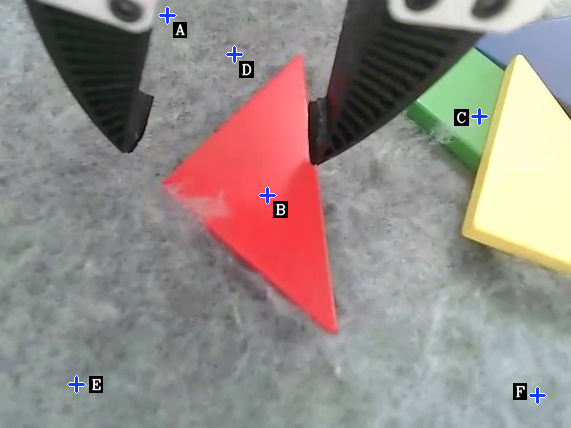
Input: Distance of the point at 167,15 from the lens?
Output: It's roughly 6.1 inches from the lens.
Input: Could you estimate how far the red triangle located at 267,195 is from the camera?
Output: That's 5.2 inches.
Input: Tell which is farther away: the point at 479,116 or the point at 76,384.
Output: The point at 479,116 is the more distant one.
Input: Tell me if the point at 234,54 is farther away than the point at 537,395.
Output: Yes.
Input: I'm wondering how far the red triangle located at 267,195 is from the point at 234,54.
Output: Just about 2.3 inches.
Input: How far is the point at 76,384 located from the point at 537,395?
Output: Roughly 5.3 inches.
